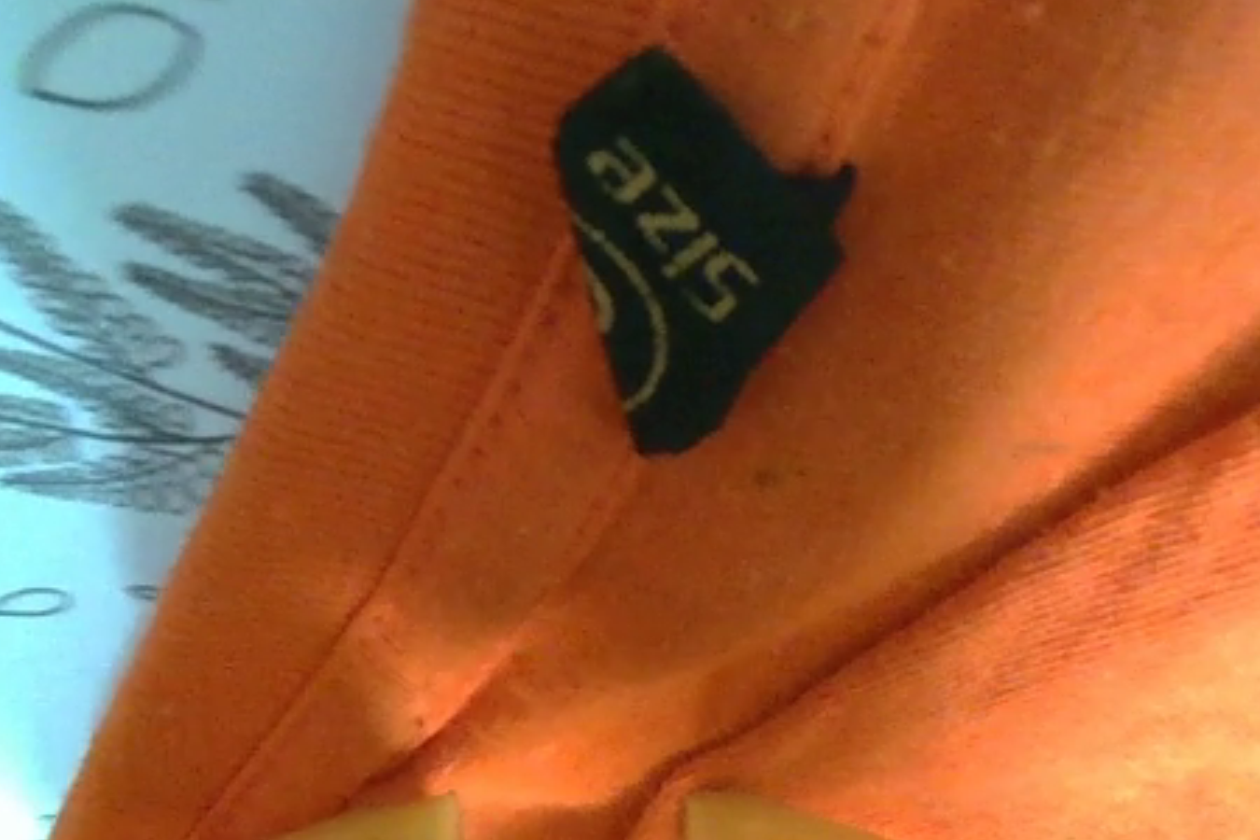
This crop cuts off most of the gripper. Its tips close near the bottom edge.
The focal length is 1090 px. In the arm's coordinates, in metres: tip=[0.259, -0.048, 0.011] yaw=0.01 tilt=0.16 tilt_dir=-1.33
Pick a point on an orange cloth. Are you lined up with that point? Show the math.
Orange cloth: pixel (1037, 575)
Where the gripper would land: (568, 837)
Offset right in the picture ~ 0.033 m
Offset up in the picture ~ 0.030 m
Picture right, in the arm's axes = (cos(yaw), sin(yaw)) = (cos(0.01), sin(0.01)) = (1.000, 0.010)
Picture up, in the arm's axes = (-sin(yaw), cos(yaw)) = (-0.010, 1.000)
Move = offset right * picture right + offset up * picture up = 0.033 * (1.000, 0.010) + 0.030 * (-0.010, 1.000) = (0.033, 0.030) m
Target = tip + move = (0.259, -0.048) + (0.033, 0.030) = (0.292, -0.018) m
Length of the move = sqrt(0.033**2 + 0.030**2) = 0.045 m
Lined up (within 0.02 m)? 0.045 >= 0.02, so no
